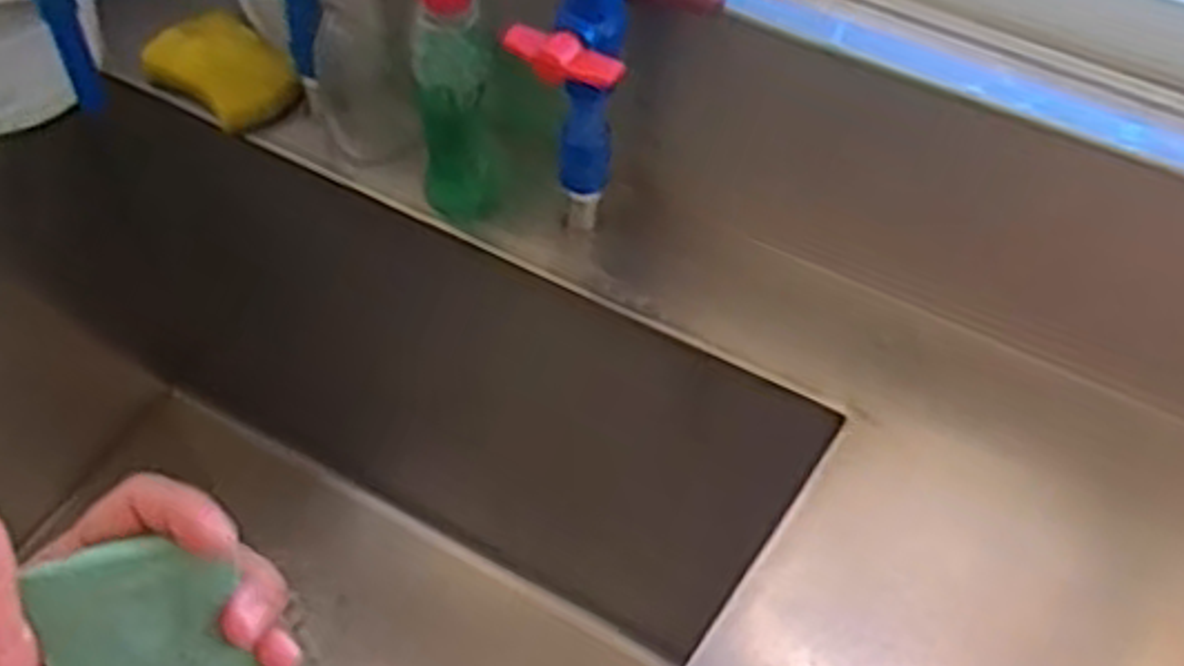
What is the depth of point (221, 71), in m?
0.868
